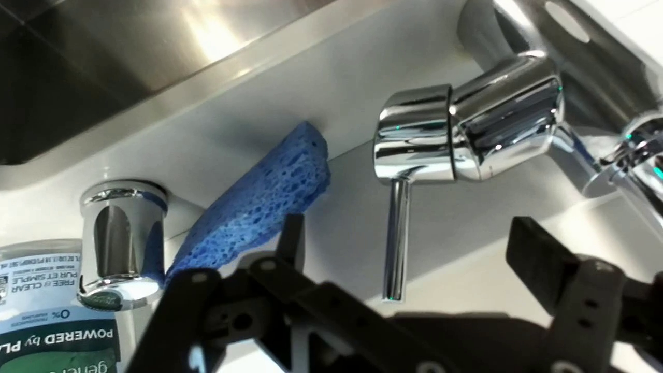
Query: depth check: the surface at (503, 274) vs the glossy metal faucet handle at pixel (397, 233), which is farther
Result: the surface at (503, 274)
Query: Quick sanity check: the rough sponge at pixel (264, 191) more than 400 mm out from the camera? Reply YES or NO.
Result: NO
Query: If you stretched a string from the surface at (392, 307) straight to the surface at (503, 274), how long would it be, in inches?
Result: about 2.8 in
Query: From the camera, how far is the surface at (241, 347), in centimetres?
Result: about 23.4 cm
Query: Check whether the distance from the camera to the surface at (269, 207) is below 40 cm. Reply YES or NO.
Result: YES
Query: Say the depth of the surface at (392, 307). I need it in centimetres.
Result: about 23.5 cm
